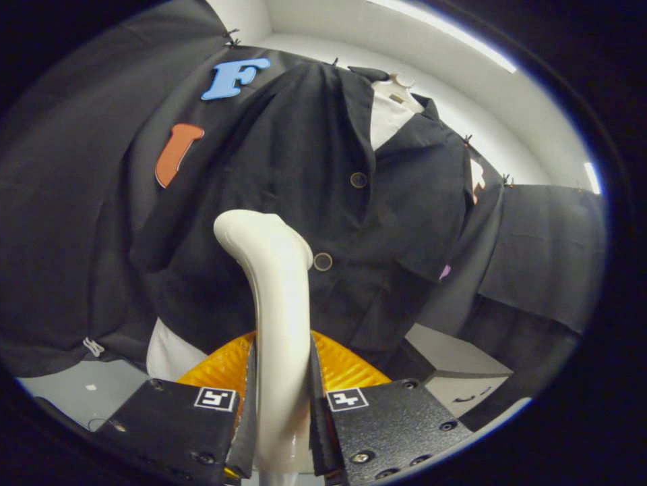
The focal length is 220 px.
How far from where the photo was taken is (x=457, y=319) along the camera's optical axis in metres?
0.933

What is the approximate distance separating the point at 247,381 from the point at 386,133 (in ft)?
1.185

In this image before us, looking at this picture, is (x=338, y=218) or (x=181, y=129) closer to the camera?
(x=338, y=218)

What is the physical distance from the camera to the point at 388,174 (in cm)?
27.3

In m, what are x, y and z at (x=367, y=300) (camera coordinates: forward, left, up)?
(0.261, -0.057, -0.082)

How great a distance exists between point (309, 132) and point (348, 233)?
0.158m

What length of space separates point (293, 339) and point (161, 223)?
0.218 meters

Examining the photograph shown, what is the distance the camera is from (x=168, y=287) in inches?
7.98

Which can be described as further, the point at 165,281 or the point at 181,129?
the point at 181,129

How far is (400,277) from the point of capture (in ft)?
0.886

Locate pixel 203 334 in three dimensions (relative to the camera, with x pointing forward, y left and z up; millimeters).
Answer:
(199, 132, -121)

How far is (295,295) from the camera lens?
0.122 metres

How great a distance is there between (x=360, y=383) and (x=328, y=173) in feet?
0.814

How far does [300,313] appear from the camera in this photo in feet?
0.386

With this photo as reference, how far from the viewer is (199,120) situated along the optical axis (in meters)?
0.609

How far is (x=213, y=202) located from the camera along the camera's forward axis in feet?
0.699

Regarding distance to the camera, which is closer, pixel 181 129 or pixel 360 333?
pixel 360 333

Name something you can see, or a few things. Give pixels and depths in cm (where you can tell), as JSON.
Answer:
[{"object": "black buttoned shirt", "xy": [308, 155], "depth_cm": 24.9}, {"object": "white hanger", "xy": [399, 91]}, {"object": "white wall", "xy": [497, 115]}, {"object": "small white clip", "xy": [94, 347]}, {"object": "garment steamer", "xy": [274, 297], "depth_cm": 11.7}]
